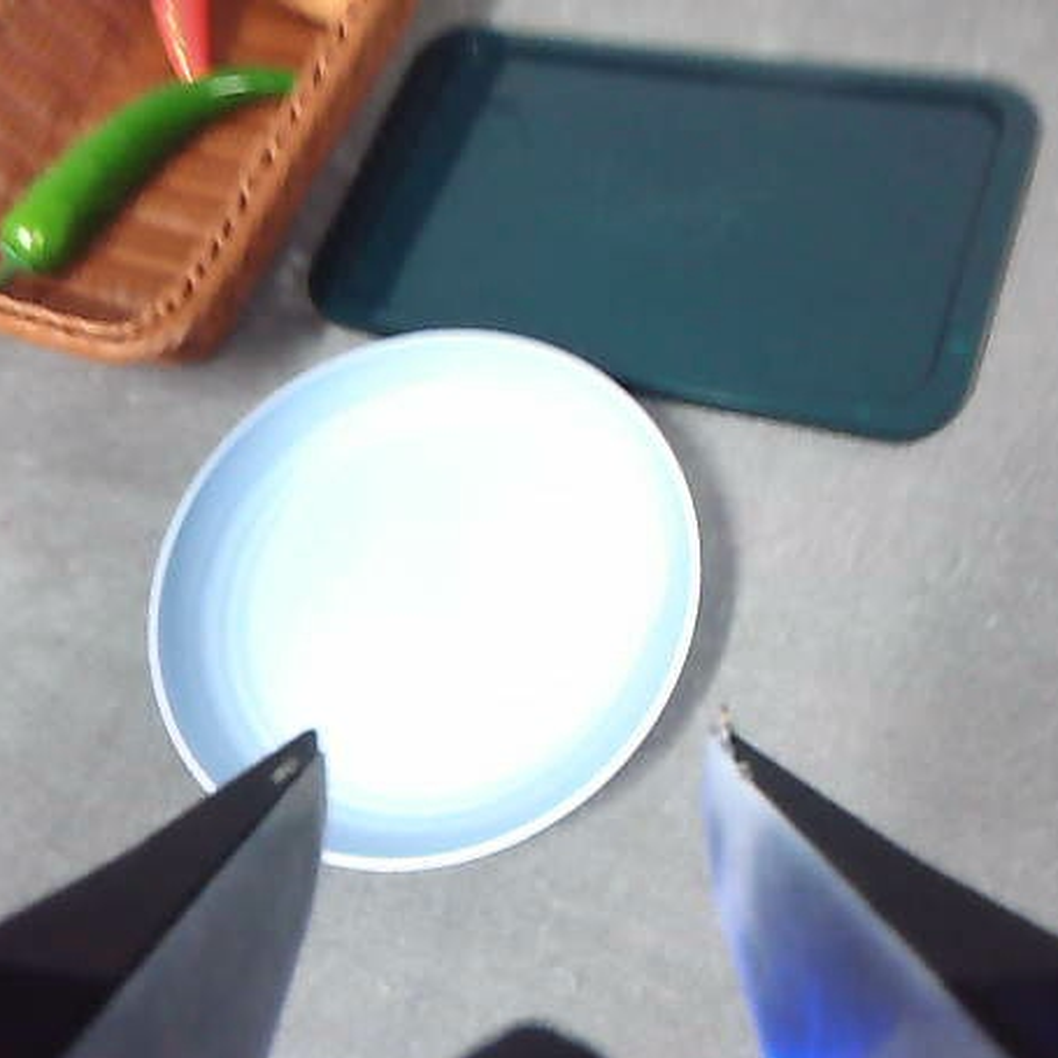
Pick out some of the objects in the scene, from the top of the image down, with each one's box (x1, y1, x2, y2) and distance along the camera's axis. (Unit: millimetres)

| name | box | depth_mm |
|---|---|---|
| dark green tray | [312, 30, 1037, 439] | 405 |
| white round plate | [149, 330, 700, 870] | 390 |

